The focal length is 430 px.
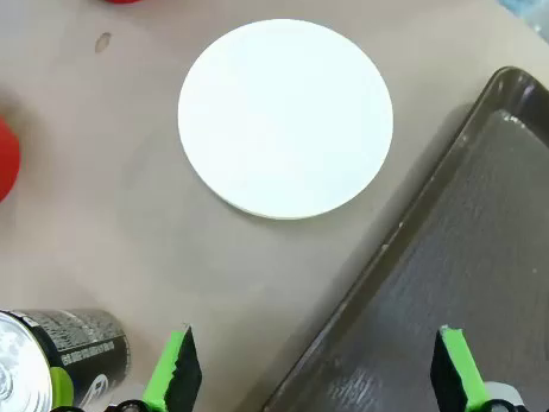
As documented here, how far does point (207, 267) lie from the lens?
250mm

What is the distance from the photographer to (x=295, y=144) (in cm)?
21.4

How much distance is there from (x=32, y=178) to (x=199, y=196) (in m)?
0.115

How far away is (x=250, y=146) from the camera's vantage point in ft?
0.697

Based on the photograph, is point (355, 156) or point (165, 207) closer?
point (355, 156)

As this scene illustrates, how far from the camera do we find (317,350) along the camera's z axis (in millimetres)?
227

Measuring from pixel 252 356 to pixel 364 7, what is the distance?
253mm

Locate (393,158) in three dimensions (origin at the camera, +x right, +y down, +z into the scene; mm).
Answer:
(76, -31, 268)

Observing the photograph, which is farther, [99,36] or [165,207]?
[99,36]

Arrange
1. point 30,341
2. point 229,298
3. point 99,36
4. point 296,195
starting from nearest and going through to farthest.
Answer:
point 30,341 → point 296,195 → point 229,298 → point 99,36

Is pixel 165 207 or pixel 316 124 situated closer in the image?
pixel 316 124

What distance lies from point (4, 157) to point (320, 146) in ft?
0.634

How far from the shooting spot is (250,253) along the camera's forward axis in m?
0.252

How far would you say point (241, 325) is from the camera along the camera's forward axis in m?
0.244

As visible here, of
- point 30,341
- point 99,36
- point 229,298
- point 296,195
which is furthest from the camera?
point 99,36

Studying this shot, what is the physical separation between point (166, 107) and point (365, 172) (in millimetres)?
136

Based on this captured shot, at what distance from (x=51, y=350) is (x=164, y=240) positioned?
117mm

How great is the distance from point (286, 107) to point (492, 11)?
8.75 inches

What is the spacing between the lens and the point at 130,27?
0.278 m

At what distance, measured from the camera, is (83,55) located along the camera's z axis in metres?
0.273

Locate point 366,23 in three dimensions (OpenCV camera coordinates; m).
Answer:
(0.065, -0.133, 0.288)

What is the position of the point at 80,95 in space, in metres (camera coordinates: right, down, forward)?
(-0.133, -0.075, 0.267)

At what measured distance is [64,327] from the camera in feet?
0.548
